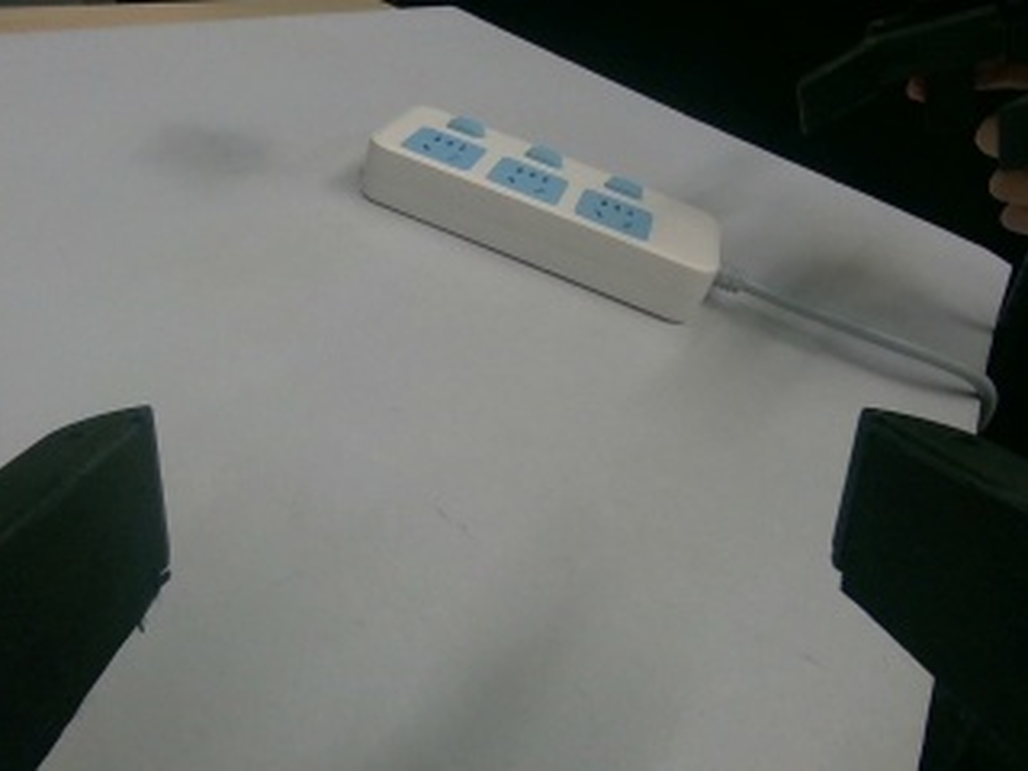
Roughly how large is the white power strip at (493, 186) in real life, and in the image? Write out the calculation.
Actual span ≈ 16.3 cm
Edge pixels: (371, 138), (714, 275)
Span in pixels = sqrt((714 - 371)^2 + (275 - 138)^2) = 369 px
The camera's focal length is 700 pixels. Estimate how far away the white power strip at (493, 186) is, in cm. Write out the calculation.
Depth = focal length * actual span / span in pixels = 700 * 16.3 / 369 = 30.9 cm
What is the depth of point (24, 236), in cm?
25.1
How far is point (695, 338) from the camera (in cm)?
30.7
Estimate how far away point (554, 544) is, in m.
0.201
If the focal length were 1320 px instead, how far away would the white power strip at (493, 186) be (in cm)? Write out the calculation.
Depth = focal length * actual span / span in pixels = 1320 * 16.3 / 369 = 58.3 cm
